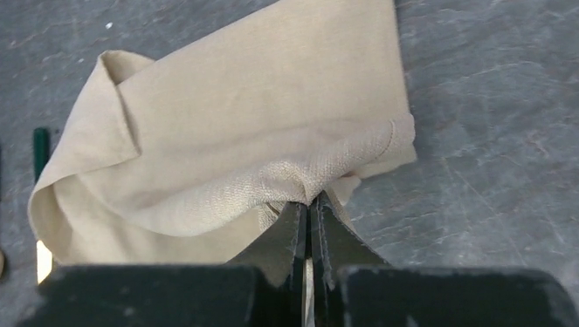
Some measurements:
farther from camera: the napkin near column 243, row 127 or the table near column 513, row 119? The napkin is more distant.
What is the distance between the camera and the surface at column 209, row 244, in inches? Estimated at 15.1 in.
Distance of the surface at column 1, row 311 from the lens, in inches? Around 18.9 in.
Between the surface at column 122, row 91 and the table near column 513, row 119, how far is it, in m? Best guess: 0.380 m.
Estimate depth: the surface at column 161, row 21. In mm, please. It's about 424 mm away.
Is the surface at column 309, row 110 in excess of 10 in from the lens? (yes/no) Yes.
